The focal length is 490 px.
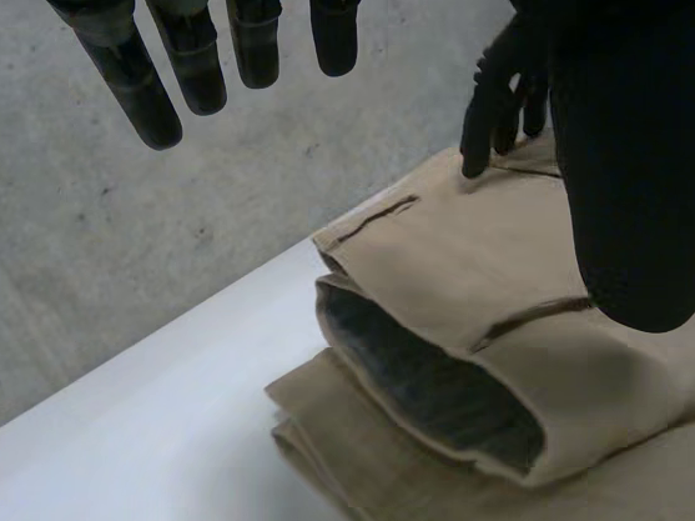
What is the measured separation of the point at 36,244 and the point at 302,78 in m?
0.414

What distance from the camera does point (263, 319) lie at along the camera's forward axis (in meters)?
0.482

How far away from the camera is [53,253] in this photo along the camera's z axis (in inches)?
20.41

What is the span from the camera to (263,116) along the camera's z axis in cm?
67.3

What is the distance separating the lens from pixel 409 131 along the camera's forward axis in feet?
2.763

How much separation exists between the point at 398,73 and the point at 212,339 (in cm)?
57.5

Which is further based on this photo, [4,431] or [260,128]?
[260,128]

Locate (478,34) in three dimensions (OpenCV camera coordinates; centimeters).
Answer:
(26.5, -45.6, 97.4)

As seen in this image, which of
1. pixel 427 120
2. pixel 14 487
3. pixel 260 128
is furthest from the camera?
pixel 427 120

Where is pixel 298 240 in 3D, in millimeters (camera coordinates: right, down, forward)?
(-69, -29, 699)

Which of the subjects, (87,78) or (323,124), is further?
(323,124)

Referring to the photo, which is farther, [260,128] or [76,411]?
[260,128]

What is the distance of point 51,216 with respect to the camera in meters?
0.519

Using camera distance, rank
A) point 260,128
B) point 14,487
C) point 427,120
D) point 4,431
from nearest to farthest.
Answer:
1. point 14,487
2. point 4,431
3. point 260,128
4. point 427,120

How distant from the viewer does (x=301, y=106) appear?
71.1 centimetres

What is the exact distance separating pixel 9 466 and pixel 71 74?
1.301 feet

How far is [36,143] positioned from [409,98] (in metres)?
0.574

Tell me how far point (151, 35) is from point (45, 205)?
0.783ft

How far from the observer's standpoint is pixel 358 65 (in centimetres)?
78.0

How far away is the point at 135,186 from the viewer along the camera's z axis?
57.1cm

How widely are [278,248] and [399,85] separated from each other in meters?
0.372

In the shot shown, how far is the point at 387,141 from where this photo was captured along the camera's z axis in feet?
2.660

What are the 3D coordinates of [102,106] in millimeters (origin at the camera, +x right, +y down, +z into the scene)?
(-277, -174, 550)
